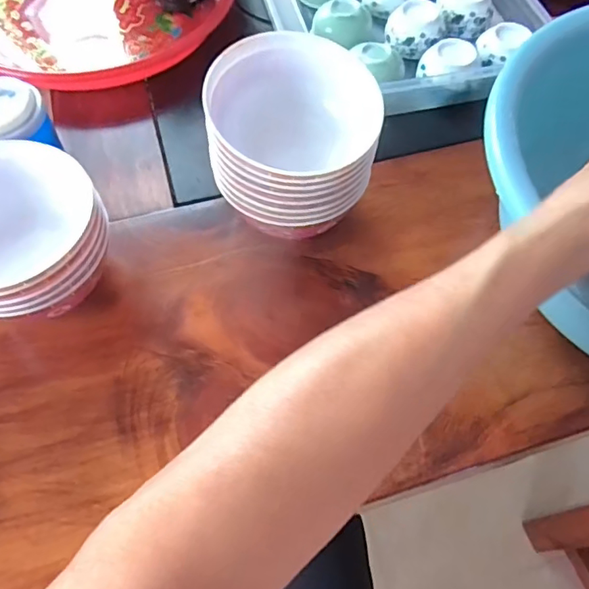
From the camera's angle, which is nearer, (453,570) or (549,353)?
(549,353)

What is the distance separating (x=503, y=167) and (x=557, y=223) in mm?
116

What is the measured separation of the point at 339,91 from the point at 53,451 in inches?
11.84

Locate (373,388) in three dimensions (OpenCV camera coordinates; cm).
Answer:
(2.7, 3.2, 17.7)

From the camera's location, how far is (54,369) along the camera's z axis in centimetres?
35.5

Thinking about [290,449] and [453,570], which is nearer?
[290,449]

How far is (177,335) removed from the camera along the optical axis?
1.201ft

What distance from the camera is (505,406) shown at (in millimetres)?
346

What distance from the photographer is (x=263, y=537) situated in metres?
0.161

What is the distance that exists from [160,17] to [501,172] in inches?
16.56

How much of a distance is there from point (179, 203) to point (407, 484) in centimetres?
27.7

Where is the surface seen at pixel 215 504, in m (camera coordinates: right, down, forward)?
(-0.023, 0.063, 0.154)

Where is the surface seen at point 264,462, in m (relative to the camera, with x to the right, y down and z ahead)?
(-0.009, 0.052, 0.160)

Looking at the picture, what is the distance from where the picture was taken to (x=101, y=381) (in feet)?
1.142

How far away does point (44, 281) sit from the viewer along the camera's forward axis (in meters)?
0.305

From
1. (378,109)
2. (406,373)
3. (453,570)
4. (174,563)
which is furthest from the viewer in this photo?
(453,570)

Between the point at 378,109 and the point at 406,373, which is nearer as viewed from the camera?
the point at 406,373

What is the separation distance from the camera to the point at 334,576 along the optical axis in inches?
19.63

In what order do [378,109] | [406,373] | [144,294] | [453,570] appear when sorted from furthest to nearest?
[453,570] > [144,294] > [378,109] > [406,373]

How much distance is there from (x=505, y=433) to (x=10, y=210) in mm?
367

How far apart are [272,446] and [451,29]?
51.9 centimetres

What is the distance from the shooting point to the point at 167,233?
1.372ft

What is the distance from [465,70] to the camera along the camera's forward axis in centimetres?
46.7
